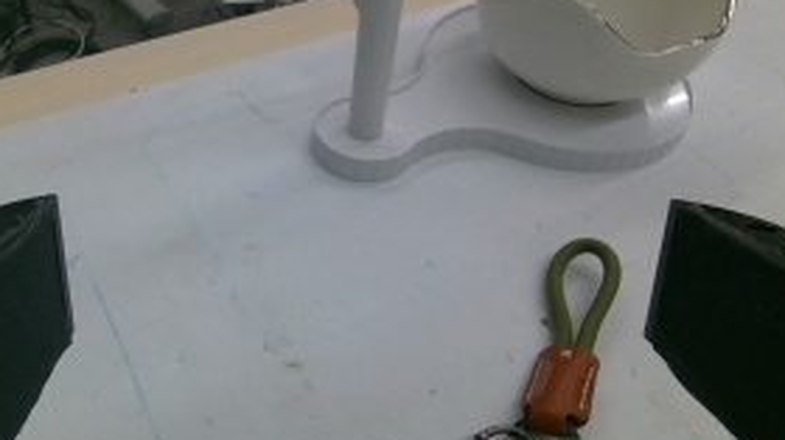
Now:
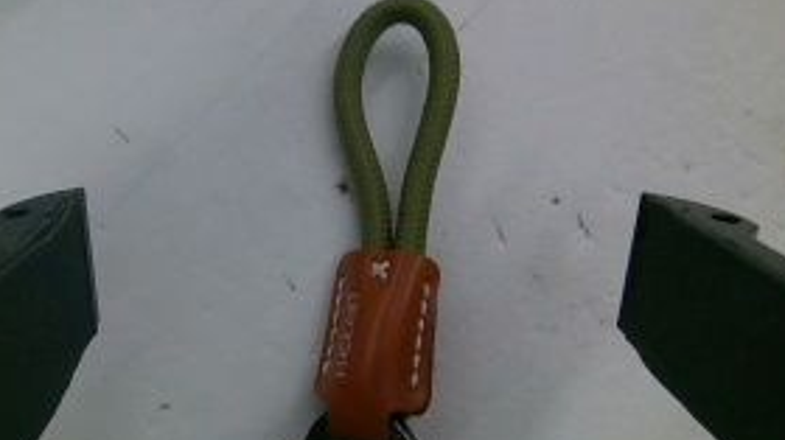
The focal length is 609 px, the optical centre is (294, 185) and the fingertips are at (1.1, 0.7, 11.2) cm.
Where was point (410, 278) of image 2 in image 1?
[584, 361]
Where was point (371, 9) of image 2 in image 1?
[575, 241]
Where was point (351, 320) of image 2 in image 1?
[548, 373]
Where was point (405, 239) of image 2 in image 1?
[581, 346]
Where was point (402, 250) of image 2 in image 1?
[579, 349]
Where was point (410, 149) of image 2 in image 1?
[586, 312]
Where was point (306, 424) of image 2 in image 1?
[513, 421]
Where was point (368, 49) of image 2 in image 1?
[569, 260]
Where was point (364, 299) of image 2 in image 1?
[556, 365]
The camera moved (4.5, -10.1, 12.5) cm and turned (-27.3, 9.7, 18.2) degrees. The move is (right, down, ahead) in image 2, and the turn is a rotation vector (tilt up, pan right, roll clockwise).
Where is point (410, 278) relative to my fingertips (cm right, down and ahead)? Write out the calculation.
In image 1: (584, 361)
Lens distortion: small
Corrected for the turn = (584, 361) rotated by (27.3, -9.7, -18.2) degrees = (461, -12)
Shift in y = -12 - 278 = -290 px
Pixels from centre = -12 - 185 = -197 px
Depth = (focal length × move down - pixels from centre × move ahead) / shift = (609 × (-10.1) - (-197) × 12.5) / (-290) = (-6150.9 - (-2462.5)) / (-290) = -3688.4 / (-290) = 12.7 cm
Right of the camera = (x - centre x) × depth / focal length = (410 - 294) × 12.7 / 609 = 2.4 cm
Down from the camera = (y - centre y) × depth / focal length = (278 - 185) × 12.7 / 609 = 1.9 cm
From the fingertips = (right, down, depth) - fingertips = (2.4, 1.9, 12.7) - (1.1, 0.7, 11.2) = (1.3, 1.2, 1.5) cm
Between the fingers? maybe
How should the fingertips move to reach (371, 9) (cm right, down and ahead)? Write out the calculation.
In image 1: (575, 241)
Lens distortion: small
Corrected for the turn = (575, 241) rotated by (27.3, -9.7, -18.2) degrees = (436, -133)
Shift in y = -133 - 9 = -142 px
Pixels from centre = -133 - 185 = -318 px
Depth = (focal length × move down - pixels from centre × move ahead) / shift = (609 × (-10.1) - (-318) × 12.5) / (-142) = (-6150.9 - (-3975)) / (-142) = -2175.9 / (-142) = 15.3 cm
Right of the camera = (x - centre x) × depth / focal length = (371 - 294) × 15.3 / 609 = 1.9 cm
Down from the camera = (y - centre y) × depth / focal length = (9 - 185) × 15.3 / 609 = -4.4 cm
From the fingertips = (right, down, depth) - fingertips = (1.9, -4.4, 15.3) - (1.1, 0.7, 11.2) = (0.8, -5.1, 4.1) cm
Between the fingers? no
